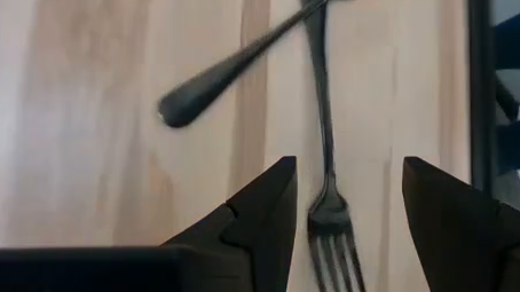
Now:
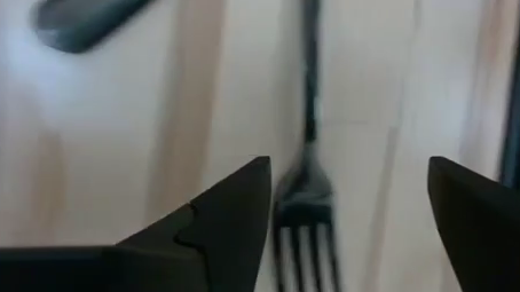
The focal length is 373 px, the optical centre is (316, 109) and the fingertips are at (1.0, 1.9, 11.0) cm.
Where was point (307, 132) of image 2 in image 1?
[326, 167]
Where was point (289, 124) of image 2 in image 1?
[315, 168]
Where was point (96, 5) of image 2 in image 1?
[195, 93]
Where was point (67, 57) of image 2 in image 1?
[175, 131]
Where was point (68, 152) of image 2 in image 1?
[176, 194]
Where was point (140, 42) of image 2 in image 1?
[218, 118]
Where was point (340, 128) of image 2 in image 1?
[349, 165]
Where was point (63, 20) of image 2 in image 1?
[173, 107]
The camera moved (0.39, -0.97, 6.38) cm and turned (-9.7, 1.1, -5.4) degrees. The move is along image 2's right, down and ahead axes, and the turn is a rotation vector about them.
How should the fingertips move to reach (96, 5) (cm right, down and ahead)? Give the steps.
In image 1: (195, 93)
Lens distortion: small
With the camera's turn undone = (195, 93) rotated by (9.7, -1.1, 5.4) degrees = (189, 16)
Disparity in x = 189 - 96 = 93 px
Pixels from centre = 189 - 316 = -127 px
Depth = (focal length · move right - pixels from centre · move ahead) / disparity = (373 · 0.39 - (-127) · 6.38) / 93 = (145.47 - (-810.26)) / 93 = 955.73 / 93 = 10.3 cm
Right of the camera = (x - centre x) · depth / focal length = (96 - 316) · 10.3 / 373 = -6.1 cm
Down from the camera = (y - centre y) · depth / focal length = (5 - 109) · 10.3 / 373 = -2.9 cm
From the fingertips = (right, down, depth) - fingertips = (-6.1, -2.9, 10.3) - (1.0, 1.9, 11.0) = (-7.1, -4.8, -0.7) cm
Between the fingers? no
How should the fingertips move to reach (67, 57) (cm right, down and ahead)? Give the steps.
In image 1: (175, 131)
Lens distortion: small
With the camera's turn undone = (175, 131) rotated by (9.7, -1.1, 5.4) degrees = (167, 54)
Disparity in x = 167 - 67 = 100 px
Pixels from centre = 167 - 316 = -149 px
Depth = (focal length · move right - pixels from centre · move ahead) / disparity = (373 · 0.39 - (-149) · 6.38) / 100 = (145.47 - (-950.62)) / 100 = 1096.09 / 100 = 11.0 cm
Right of the camera ≈ -7.5 cm
Down from the camera ≈ -1.5 cm
From the fingertips = (right, down, depth) - fingertips = (-7.5, -1.5, 11.0) - (1.0, 1.9, 11.0) = (-8.5, -3.4, 0.0) cm
Between the fingers? no
